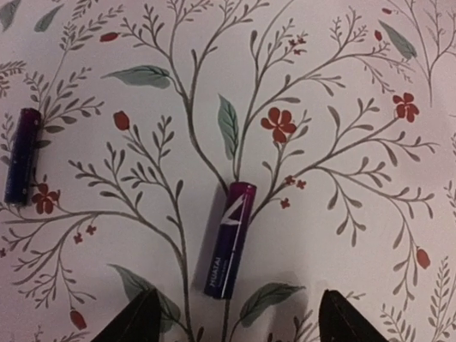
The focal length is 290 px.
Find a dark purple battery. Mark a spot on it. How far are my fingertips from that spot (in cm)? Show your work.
Where the fingertips would meet: pixel (240, 308), depth ≈ 9.3 cm
Dark purple battery: pixel (235, 221), depth ≈ 10.1 cm
Forward = object depth − fingertip depth = 10.1 − 9.3 = 0.8 cm
Right of the fingertips ≈ -0.2 cm
Down from the fingertips ≈ -3.0 cm
Straight-line distance = √(forward² + right² + down²) = √(0.8² + (-0.2)² + (-3.0)²) = 3.1 cm
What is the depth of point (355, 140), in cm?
12.9
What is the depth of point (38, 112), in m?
0.108
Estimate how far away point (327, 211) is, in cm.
11.7
